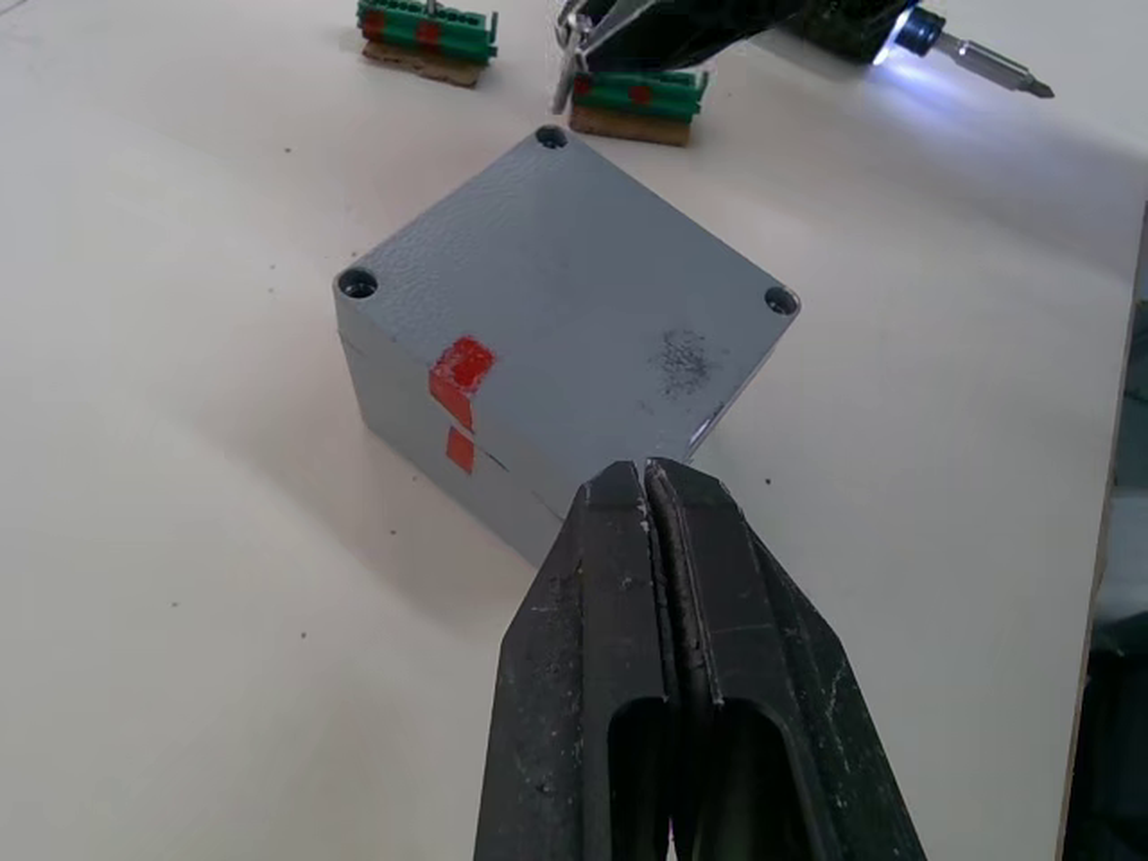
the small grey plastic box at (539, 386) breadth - 7.7 cm.
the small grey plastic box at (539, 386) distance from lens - 13.9 cm.
